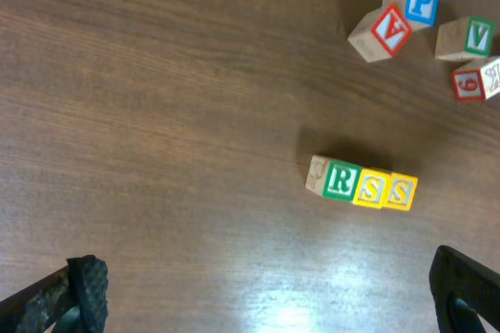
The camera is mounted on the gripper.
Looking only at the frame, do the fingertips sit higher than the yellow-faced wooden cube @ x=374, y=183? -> No.
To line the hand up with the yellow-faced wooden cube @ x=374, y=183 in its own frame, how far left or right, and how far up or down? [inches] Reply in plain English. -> To line the gripper up with the yellow-faced wooden cube @ x=374, y=183 in its own frame, it should move 4 inches to the right and 2 inches down.
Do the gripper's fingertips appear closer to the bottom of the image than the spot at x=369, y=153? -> Yes.
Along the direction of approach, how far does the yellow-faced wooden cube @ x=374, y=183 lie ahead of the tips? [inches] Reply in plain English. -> Ignoring sideways offset, the yellow-faced wooden cube @ x=374, y=183 is ahead of the fingertips along the gripper's axis by 6 inches.
